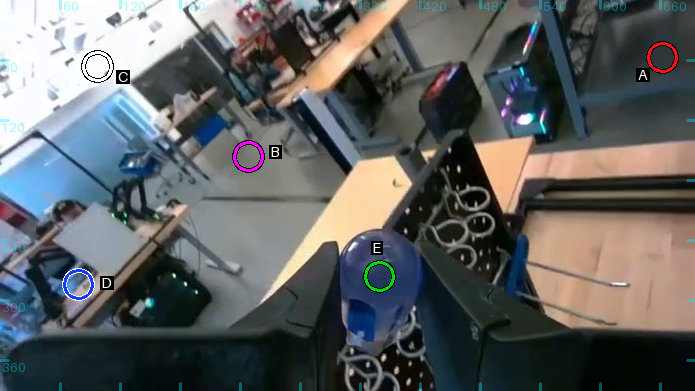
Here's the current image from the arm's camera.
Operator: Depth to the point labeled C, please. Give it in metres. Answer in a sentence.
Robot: The camera sees the point labeled C at a depth of 4.35m.
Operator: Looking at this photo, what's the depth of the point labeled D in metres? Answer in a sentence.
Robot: The picture puts the point labeled D at a depth of 2.95m.
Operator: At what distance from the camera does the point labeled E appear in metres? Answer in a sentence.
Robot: The camera is separated from the point labeled E by 0.09m.
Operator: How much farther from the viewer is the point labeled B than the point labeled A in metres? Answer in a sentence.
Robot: The difference in camera distance, the point labeled B minus the point labeled A, is 3.85m.
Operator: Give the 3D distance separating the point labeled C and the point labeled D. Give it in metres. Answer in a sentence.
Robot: Taking depth into account, the point labeled C and the point labeled D are 2.89m apart.
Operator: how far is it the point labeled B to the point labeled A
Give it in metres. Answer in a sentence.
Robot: From the point labeled B to the point labeled A it is 5.02m.
